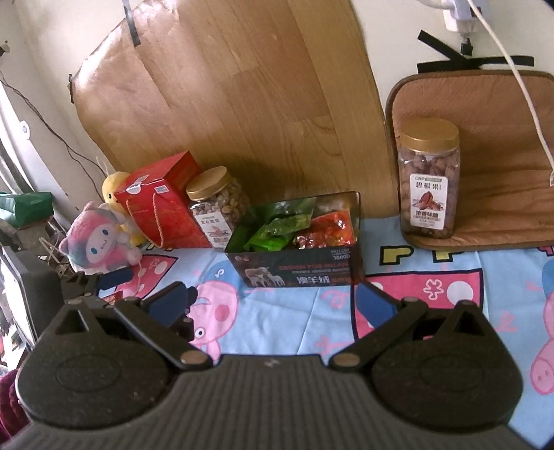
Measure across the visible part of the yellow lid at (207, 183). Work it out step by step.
True size ≈ 8.4 cm
Edge pixels: (188, 196), (228, 171)
Apparent size = sqrt((228 - 188)^2 + (196 - 171)^2) = 47 px
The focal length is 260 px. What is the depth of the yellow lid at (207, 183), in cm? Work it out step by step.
Distance from the camera = focal length * true size / apparent size = 260 * 8.4 / 47 = 46.5 cm
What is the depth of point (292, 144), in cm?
46.6
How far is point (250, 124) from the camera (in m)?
0.46
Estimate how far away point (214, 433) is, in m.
0.03
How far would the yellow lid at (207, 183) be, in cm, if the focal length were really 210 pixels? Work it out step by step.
Distance from the camera = focal length * true size / apparent size = 210 * 8.4 / 47 = 37.5 cm
